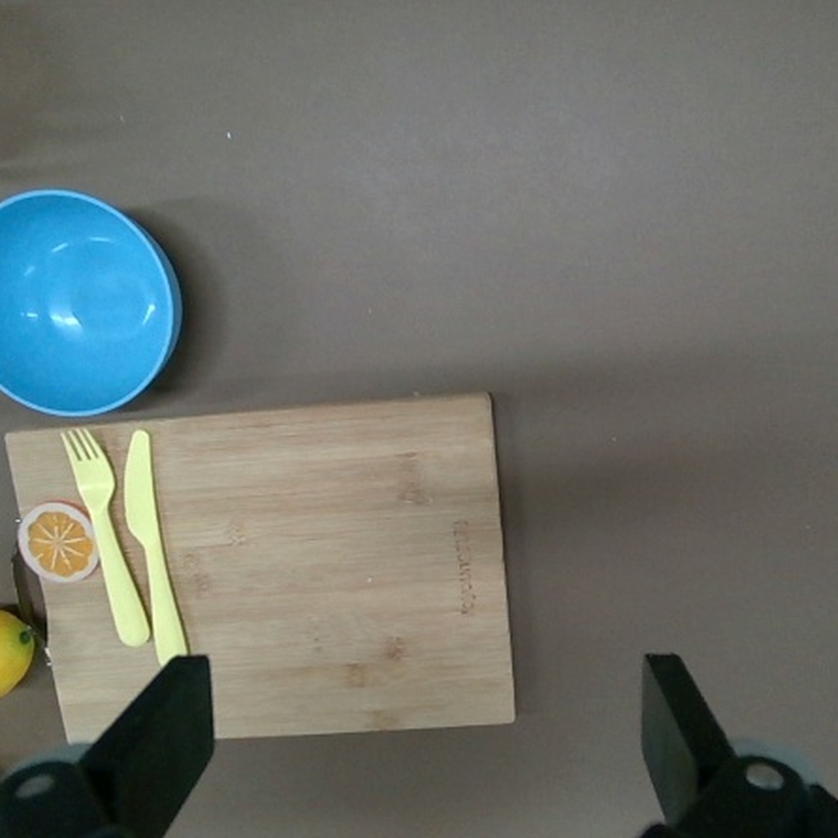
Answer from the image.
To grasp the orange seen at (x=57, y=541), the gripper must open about 2.1 inches.
